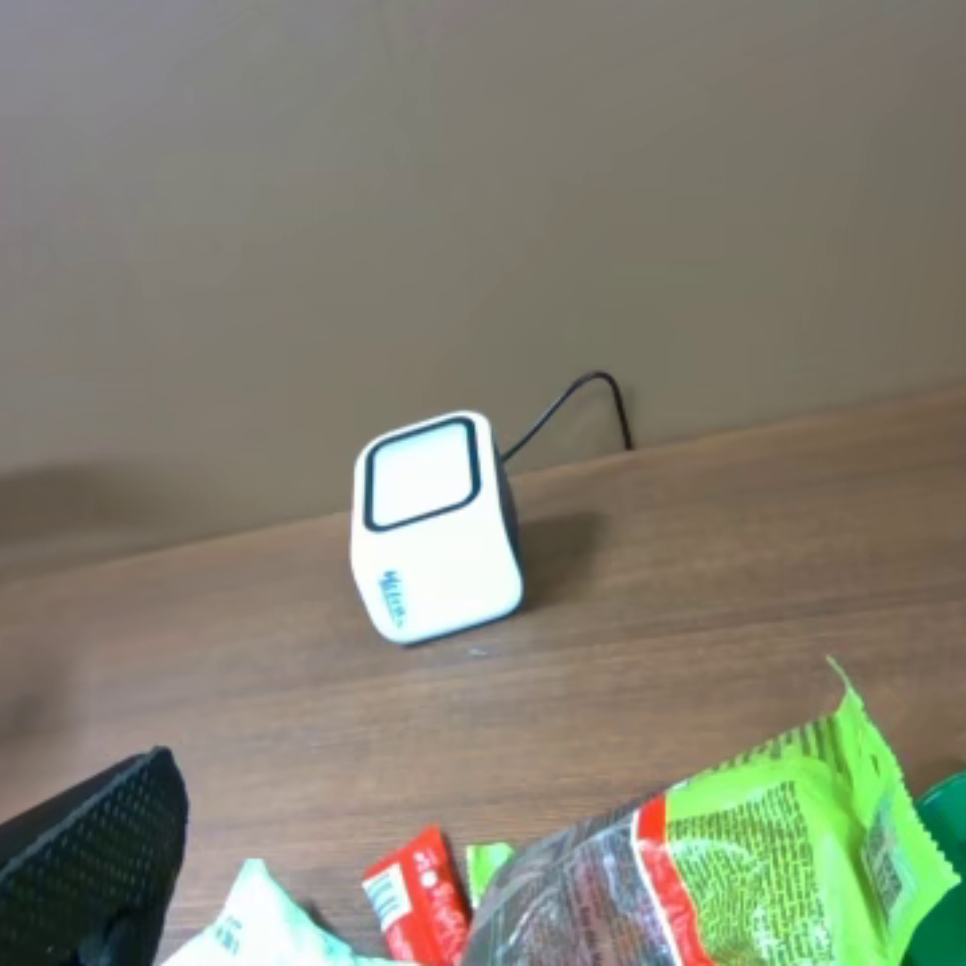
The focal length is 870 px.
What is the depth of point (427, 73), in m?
0.54
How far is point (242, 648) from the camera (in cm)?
55.2
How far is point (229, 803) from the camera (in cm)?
41.7
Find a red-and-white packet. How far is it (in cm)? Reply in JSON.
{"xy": [411, 886], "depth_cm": 33.0}
